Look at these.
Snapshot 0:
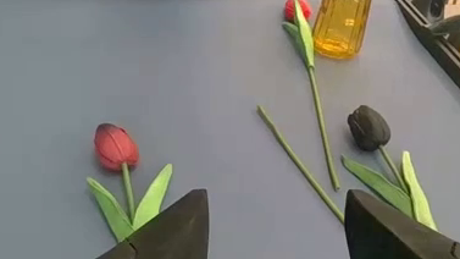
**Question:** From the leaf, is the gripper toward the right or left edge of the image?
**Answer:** left

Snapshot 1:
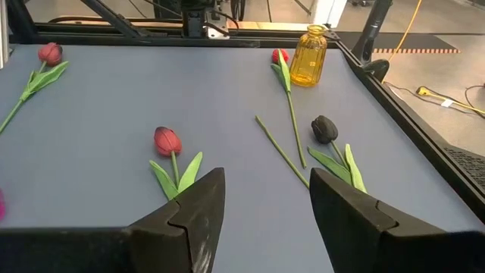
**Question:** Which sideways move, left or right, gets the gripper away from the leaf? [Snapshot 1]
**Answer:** left

